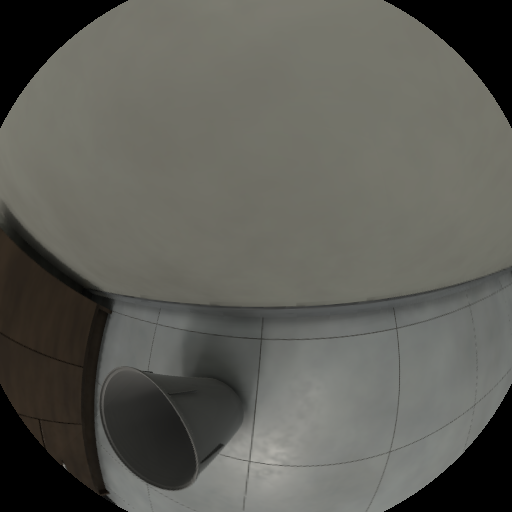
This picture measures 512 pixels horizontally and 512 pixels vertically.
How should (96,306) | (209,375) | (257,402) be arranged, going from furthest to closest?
(96,306) > (209,375) > (257,402)

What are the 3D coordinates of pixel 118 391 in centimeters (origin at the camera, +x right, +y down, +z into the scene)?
(-28.0, 27.6, 19.0)

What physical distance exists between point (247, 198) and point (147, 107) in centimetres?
11.1

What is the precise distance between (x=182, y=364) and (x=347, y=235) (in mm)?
542

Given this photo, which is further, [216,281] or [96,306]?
[96,306]

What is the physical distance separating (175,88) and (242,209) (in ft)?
0.379

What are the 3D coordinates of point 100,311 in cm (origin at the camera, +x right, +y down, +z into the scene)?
(-74.6, 26.6, 55.7)

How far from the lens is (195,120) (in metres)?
0.084

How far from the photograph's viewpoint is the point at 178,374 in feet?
1.323

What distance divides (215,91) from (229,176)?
0.219ft

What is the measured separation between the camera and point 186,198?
0.470 feet

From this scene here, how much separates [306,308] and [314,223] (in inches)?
10.44

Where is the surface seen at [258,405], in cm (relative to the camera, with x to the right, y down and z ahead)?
(0.6, 37.9, 32.2)

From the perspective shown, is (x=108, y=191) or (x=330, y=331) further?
(x=330, y=331)

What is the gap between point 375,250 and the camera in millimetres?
181

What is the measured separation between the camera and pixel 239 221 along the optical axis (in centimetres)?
16.5

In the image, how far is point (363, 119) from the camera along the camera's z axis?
70 mm

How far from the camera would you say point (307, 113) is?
7.7cm

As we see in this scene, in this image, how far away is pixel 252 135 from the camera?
9.4 cm

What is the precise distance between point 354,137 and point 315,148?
3.0 centimetres

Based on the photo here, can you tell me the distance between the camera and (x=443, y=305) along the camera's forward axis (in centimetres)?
29.8

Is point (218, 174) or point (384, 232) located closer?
point (218, 174)

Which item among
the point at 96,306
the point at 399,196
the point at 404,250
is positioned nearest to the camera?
the point at 399,196
